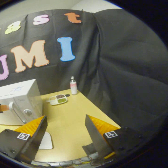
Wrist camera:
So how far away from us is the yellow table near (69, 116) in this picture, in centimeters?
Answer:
42.4 cm.
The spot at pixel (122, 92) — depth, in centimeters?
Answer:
It's roughly 69.6 cm from the lens.
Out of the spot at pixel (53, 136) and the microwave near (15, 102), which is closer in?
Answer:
Pretty sure it's the microwave near (15, 102).
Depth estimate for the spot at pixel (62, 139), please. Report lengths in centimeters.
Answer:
Maybe 25.0 cm.
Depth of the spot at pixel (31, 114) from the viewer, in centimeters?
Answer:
About 27.2 cm from the camera.
